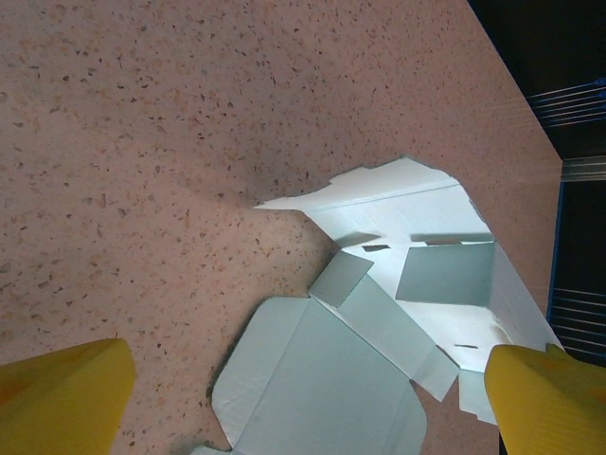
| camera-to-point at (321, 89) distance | 250 millimeters |
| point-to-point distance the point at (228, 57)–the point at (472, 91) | 332 millimeters |
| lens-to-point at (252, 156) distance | 213 millimeters |
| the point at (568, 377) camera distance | 70 millimeters |
